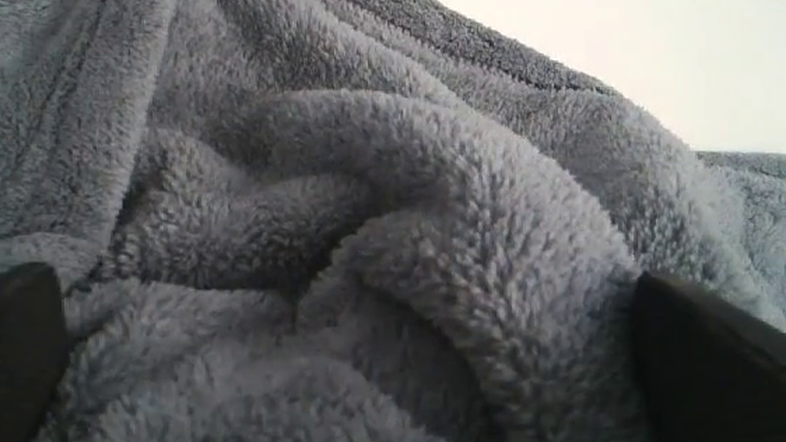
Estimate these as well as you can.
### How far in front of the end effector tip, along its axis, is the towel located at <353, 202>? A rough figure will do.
4 cm more.

